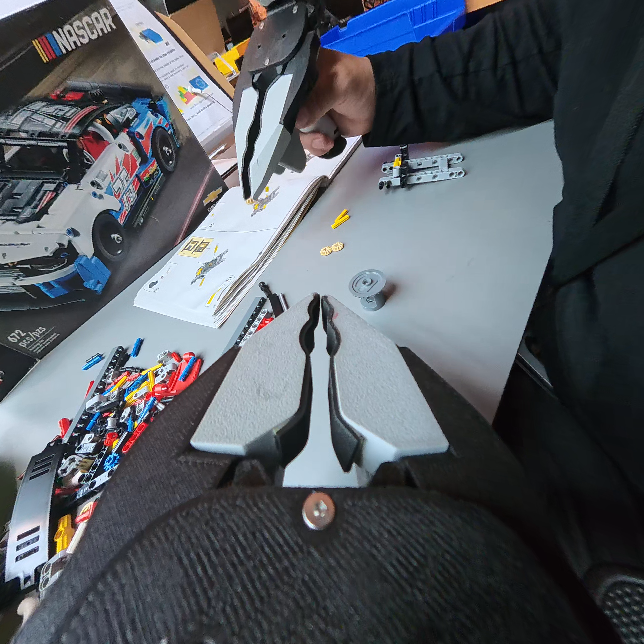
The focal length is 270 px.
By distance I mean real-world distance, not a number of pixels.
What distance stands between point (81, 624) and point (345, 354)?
0.076m

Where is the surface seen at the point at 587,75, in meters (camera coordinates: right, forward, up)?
(0.117, 0.119, 0.108)

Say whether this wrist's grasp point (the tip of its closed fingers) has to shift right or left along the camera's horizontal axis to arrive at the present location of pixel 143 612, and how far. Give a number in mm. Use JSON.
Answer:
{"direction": "left", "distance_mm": 25}

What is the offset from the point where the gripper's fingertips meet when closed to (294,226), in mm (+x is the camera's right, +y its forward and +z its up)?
(-35, 192, 106)

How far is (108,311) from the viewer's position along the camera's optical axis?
1.280 ft

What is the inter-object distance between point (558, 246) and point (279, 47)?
0.265 meters

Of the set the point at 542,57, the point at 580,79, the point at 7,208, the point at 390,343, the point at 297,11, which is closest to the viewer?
the point at 390,343

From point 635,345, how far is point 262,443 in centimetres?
16.0

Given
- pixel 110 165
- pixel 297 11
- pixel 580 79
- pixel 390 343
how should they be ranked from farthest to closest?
pixel 110 165, pixel 297 11, pixel 580 79, pixel 390 343

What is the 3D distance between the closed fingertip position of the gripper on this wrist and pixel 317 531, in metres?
0.117

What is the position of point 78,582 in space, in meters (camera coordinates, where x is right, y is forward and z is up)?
(-0.040, 0.045, -0.043)

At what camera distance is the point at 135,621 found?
3.8 cm

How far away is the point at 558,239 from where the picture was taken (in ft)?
0.520

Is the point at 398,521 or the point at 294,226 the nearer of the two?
the point at 398,521

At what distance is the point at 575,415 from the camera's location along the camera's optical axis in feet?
0.474

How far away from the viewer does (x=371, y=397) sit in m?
0.077

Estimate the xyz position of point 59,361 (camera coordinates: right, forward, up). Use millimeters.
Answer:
(-341, 352, -52)

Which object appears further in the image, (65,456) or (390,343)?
(65,456)

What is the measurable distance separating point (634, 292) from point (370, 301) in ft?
0.456

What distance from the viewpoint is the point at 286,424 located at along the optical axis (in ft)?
0.227

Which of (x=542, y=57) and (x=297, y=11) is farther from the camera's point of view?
(x=542, y=57)

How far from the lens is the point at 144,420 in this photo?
22.6cm

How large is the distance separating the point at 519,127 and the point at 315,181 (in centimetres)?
23.6

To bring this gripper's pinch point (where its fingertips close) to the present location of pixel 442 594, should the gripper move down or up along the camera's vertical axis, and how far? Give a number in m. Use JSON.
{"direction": "down", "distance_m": 0.056}

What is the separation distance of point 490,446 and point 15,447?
0.422 metres

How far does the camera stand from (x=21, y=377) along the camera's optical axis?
1.170 ft

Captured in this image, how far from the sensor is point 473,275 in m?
0.204
